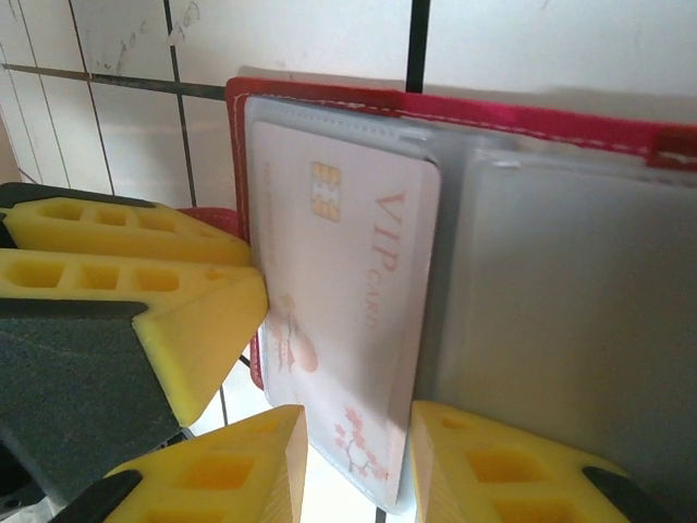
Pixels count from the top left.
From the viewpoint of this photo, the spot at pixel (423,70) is 77 mm away.
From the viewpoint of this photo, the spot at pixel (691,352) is 56 mm away.
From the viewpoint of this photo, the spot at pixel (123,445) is 99 mm away.
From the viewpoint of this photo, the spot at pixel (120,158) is 209 mm away.
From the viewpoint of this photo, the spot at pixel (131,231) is 115 mm away.
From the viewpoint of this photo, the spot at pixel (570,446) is 71 mm away.
